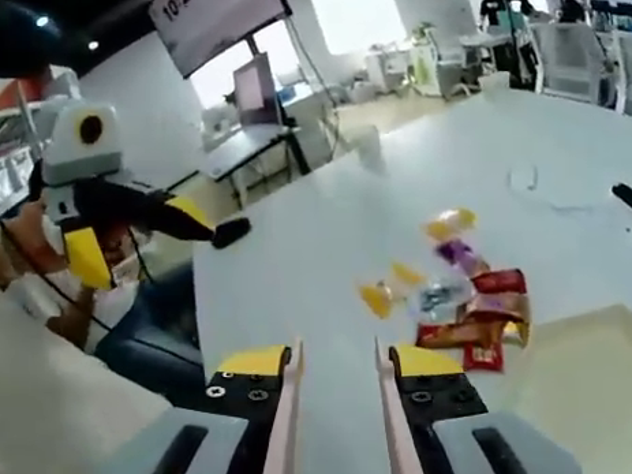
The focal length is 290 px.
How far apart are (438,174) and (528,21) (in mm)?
3904

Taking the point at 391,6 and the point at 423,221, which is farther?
the point at 391,6

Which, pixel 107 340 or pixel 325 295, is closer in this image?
pixel 325 295

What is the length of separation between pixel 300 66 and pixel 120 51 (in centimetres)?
298.1

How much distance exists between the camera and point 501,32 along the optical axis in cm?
253.3

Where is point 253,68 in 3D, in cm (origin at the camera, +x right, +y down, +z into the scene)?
(-20.9, -52.0, 78.5)

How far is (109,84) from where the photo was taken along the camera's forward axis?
3.103 m

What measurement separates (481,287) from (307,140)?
2151 millimetres

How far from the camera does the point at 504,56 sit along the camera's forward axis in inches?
107.16

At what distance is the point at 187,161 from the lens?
4.165m

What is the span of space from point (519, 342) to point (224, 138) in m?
2.172

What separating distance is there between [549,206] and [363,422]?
1.349 feet

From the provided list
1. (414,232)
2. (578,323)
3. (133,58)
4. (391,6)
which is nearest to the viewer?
(578,323)

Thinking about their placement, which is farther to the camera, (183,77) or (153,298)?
(183,77)

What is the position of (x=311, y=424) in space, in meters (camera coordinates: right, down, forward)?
(-0.009, 0.201, 0.264)

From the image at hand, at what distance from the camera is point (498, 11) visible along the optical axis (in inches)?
91.38

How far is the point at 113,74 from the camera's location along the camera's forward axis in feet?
10.061

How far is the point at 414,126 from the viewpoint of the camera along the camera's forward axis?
2.596 ft

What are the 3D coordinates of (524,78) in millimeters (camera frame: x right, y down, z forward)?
(2875, -2162, 2784)

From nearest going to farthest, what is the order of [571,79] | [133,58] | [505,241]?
[505,241] < [571,79] < [133,58]

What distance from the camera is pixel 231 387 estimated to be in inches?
3.01

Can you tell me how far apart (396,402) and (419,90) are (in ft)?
14.487

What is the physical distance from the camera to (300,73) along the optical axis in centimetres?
409.4
